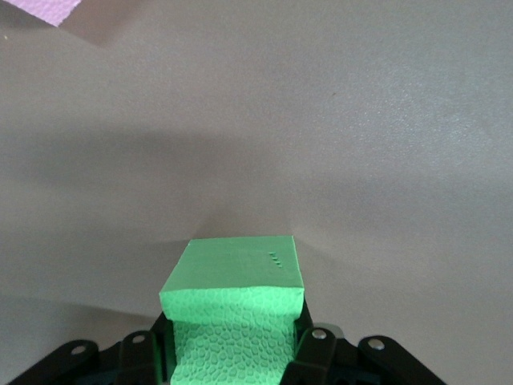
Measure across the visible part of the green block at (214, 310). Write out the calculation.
Actual span ≈ 5.4 cm
Opposite edges: (164, 312), (301, 309)
Span in pixels = √((301 - 164)² + (312 - 309)²) = 137 px
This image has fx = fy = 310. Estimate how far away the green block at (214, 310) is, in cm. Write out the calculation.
Depth = focal length · actual span / span in pixels = 310 · 5.4 / 137 = 12.2 cm
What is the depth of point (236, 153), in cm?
17.3
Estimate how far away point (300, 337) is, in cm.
11.9
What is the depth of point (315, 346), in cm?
10.7
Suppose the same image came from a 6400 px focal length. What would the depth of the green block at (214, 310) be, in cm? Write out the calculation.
Depth = focal length · actual span / span in pixels = 6400 · 5.4 / 137 = 252.3 cm
